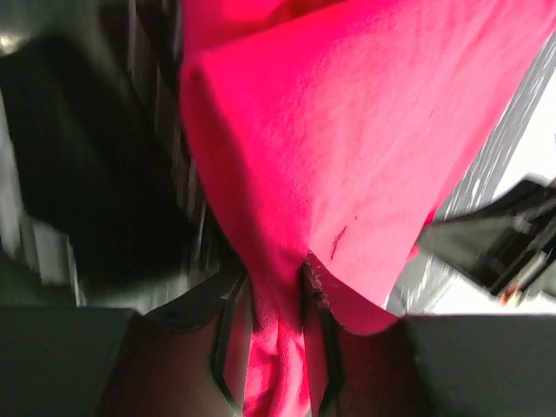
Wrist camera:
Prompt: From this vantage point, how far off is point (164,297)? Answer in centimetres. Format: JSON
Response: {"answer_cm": 12.4}

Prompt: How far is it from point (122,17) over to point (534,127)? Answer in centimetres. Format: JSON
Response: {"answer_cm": 69.8}

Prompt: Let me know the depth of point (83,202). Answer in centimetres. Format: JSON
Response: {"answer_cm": 8.7}

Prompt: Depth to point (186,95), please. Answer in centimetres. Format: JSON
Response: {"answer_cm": 9.1}

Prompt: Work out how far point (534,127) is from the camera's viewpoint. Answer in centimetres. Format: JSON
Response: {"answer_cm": 57.6}

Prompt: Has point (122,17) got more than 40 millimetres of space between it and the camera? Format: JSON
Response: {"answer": true}

